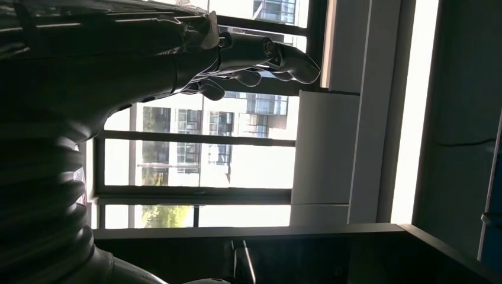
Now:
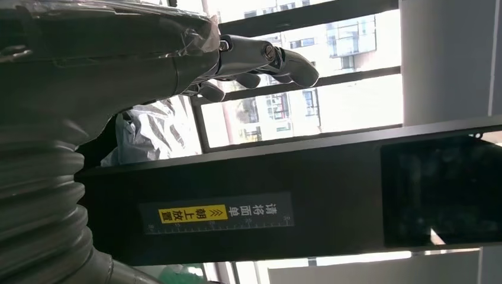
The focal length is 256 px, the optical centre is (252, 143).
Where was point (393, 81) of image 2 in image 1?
[289, 152]
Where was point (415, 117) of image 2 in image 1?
[301, 185]
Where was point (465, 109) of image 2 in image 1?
[336, 185]
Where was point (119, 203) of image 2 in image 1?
out of view
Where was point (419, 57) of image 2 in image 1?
[309, 137]
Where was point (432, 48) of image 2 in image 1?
[318, 133]
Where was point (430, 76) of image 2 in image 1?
[315, 154]
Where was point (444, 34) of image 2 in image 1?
[327, 124]
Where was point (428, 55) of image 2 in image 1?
[315, 138]
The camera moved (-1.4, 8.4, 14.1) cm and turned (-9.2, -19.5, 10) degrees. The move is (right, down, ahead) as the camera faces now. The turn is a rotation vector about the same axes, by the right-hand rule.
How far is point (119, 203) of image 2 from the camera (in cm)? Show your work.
Same point in image 1: out of view, so can't triangulate
Depth by eye ≈ 32.1 cm
